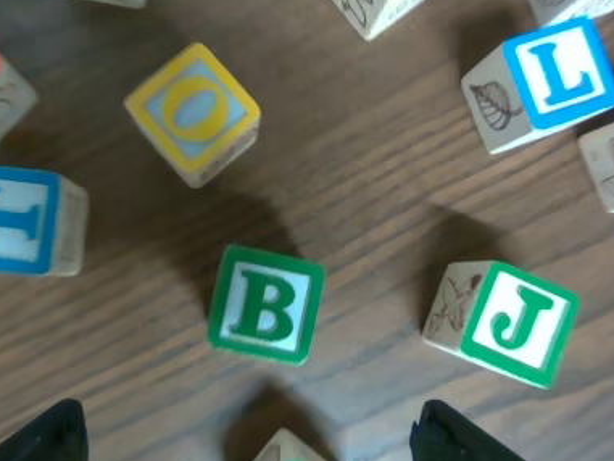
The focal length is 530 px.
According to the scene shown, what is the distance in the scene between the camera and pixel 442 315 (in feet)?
0.587

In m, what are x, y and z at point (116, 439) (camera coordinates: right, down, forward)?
(-0.065, 0.071, 0.170)

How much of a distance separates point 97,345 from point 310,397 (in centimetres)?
7.6

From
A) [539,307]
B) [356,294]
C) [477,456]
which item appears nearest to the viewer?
[477,456]

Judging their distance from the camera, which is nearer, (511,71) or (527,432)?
(511,71)

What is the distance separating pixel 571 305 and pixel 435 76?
0.091 metres

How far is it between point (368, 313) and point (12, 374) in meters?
0.125

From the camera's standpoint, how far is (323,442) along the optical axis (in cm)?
18.1

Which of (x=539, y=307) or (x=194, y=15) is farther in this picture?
(x=194, y=15)

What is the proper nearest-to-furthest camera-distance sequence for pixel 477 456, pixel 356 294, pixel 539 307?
pixel 477 456
pixel 539 307
pixel 356 294

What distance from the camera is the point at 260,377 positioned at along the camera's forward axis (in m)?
0.179

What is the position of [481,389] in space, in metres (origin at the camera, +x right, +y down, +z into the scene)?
(0.061, 0.056, 0.191)

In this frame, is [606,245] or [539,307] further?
[606,245]

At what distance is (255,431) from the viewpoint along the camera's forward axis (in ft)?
0.582

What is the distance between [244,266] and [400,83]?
9.4 cm

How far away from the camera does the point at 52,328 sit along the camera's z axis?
0.170m

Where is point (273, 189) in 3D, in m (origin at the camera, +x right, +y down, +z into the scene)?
(-0.013, -0.014, 0.186)

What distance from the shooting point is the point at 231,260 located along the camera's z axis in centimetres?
15.1

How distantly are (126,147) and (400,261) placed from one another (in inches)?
4.12

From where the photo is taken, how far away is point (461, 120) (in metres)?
0.199

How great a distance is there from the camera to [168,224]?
0.587 ft

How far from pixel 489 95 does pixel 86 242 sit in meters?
0.146

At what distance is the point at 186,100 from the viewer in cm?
15.3
